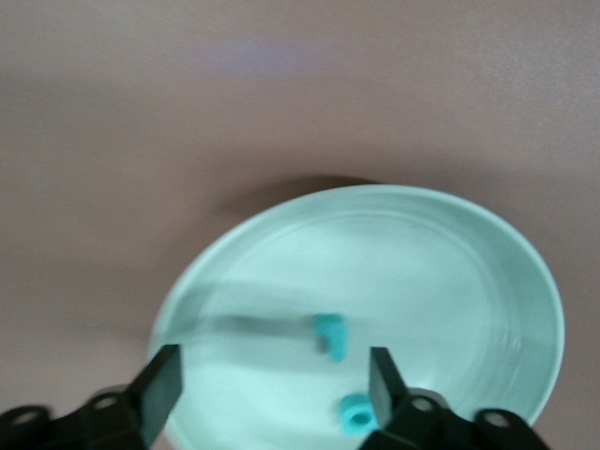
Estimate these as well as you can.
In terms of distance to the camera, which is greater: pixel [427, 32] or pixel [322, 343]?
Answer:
Pixel [322, 343]
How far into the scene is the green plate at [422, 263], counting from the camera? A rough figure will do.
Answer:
179 millimetres
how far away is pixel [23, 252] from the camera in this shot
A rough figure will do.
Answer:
174 millimetres
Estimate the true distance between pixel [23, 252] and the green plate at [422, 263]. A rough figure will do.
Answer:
194 millimetres
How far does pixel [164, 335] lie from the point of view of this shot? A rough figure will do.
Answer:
161 millimetres
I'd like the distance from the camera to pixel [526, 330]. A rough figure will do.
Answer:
182 millimetres
